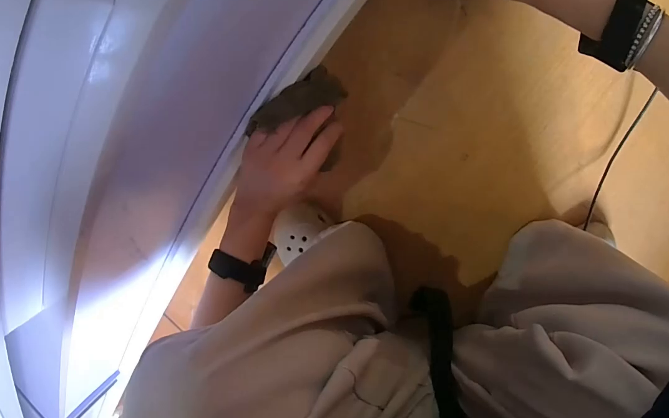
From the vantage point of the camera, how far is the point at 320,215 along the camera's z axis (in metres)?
0.544

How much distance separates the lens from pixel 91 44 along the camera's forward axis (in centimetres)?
15.8

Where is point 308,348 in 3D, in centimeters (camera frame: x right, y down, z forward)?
(-1.9, 10.0, 26.2)

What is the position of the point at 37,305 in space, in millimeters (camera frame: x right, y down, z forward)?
(-276, 96, 269)

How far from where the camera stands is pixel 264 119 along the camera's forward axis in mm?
349

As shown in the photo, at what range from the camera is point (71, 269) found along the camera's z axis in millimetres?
227

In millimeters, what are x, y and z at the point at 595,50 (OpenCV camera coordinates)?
(209, -124, 236)

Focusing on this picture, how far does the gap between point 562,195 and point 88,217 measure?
54.2 centimetres

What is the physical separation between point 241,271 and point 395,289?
0.919 ft

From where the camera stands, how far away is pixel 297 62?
0.336 m

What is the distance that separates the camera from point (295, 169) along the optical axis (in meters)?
0.353

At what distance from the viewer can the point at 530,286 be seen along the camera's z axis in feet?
1.231

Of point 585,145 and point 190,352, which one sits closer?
point 190,352

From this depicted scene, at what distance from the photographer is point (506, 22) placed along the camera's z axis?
416 mm

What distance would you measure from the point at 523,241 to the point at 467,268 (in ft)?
0.352

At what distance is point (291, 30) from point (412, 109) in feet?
0.772

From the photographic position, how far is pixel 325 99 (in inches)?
14.36

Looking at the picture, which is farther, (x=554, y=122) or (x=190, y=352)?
(x=554, y=122)

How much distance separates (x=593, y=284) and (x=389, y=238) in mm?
327

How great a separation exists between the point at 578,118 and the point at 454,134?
0.575 ft
